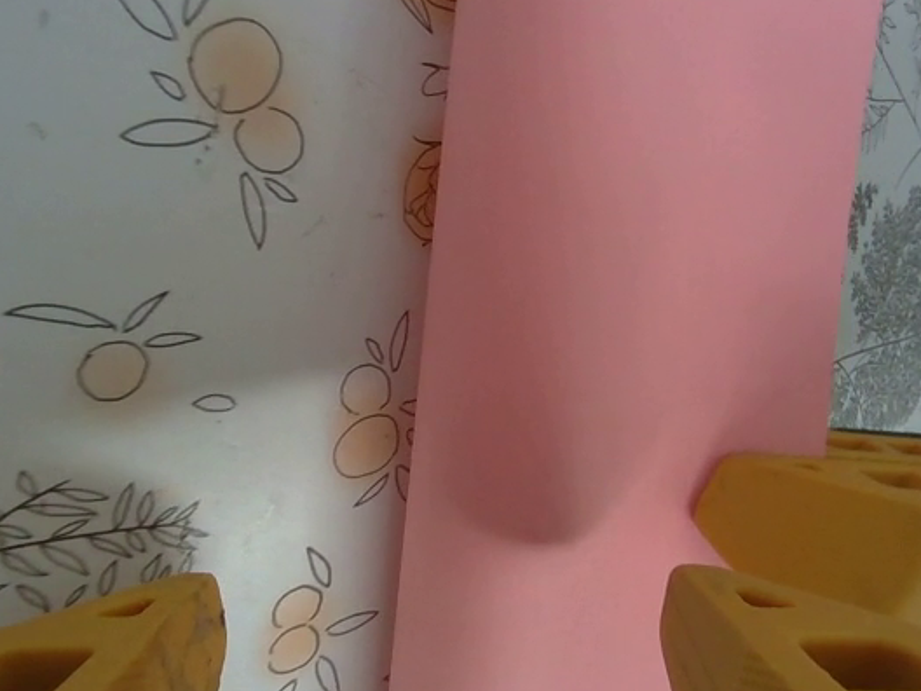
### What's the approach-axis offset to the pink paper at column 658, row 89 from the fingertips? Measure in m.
0.050 m from the fingertips.

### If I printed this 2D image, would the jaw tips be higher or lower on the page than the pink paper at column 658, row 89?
The jaw tips are lower in the 2D image.

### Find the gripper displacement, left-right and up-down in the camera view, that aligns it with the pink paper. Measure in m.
0.035 m to the right and 0.062 m up, roughly.

